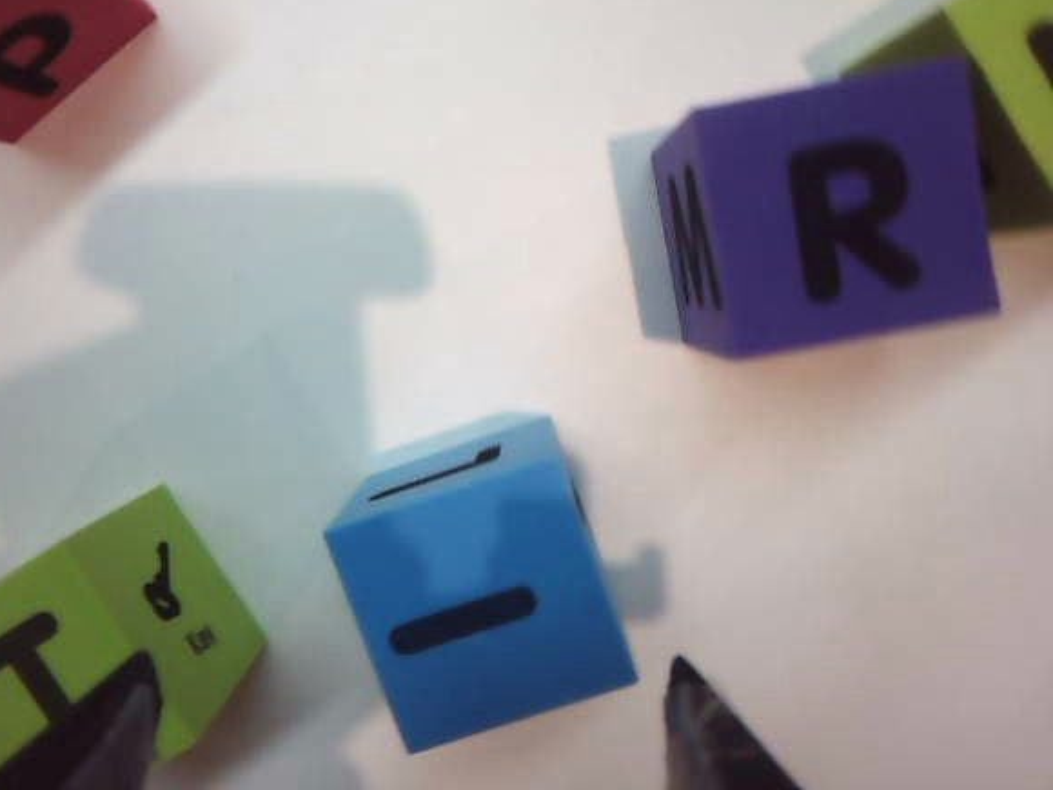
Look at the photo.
If the photo is flipped horizontally, on which side of the lime green block at (131,582) would the blue block at (462,549) appear: right or left?
A. right
B. left
B
If we cropped this photo down to only its left half, would the lime green block at (131,582) still be in it?
A. no
B. yes
B
After rotating the photo 90 degrees counterclockwise, is the blue block at (462,549) higher or lower than the red block at (9,8)?
A. higher
B. lower
A
If the goal is to get the red block at (9,8) nearer the photo's vertical midline, should I tap its left or right side?
A. left
B. right
A
